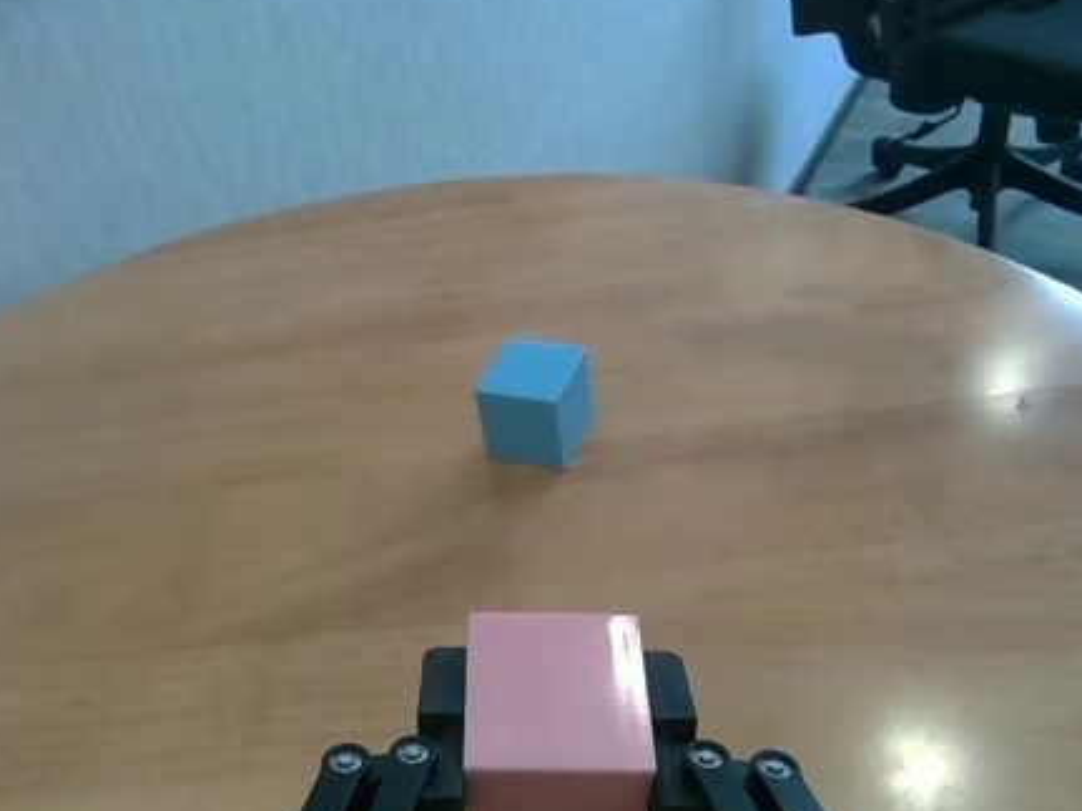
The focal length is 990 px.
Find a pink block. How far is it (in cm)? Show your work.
Position in the image: (561, 764)
Edges: (465, 735), (651, 735)
Apparent span = 651 - 465 = 186 px
True span ~ 2.8 cm
Depth = focal length * true span / apparent span = 990 * 2.8 / 186 = 14.9 cm
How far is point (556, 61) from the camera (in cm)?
100.0
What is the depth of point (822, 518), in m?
0.300
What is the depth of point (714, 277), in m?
0.415
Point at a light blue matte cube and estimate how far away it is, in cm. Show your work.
Position in the image: (533, 392)
Edges: (534, 340), (534, 463)
Apparent span = 463 - 340 = 123 px
True span ~ 4.2 cm
Depth = focal length * true span / apparent span = 990 * 4.2 / 123 = 33.8 cm
